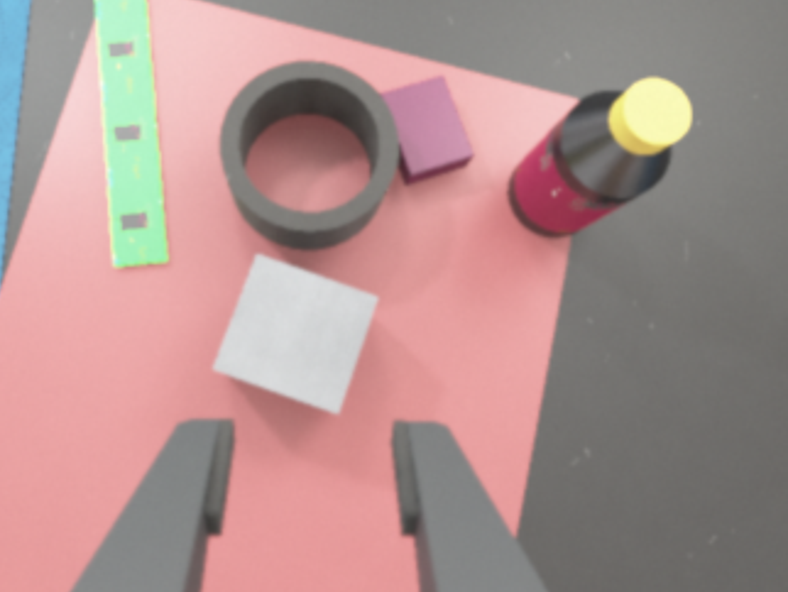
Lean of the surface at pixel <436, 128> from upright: 90 deg
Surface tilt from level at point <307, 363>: 0 deg
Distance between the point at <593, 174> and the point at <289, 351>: 17.0 cm
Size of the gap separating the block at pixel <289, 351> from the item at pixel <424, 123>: 8.0 cm
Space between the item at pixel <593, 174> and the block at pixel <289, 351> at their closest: 10.9 cm
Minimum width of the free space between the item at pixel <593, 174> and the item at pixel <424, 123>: 2.8 cm
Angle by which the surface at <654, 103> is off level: 0 deg
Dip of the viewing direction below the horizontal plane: 78 deg
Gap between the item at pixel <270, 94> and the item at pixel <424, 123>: 0.5 cm
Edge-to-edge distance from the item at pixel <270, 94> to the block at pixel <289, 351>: 1.9 cm
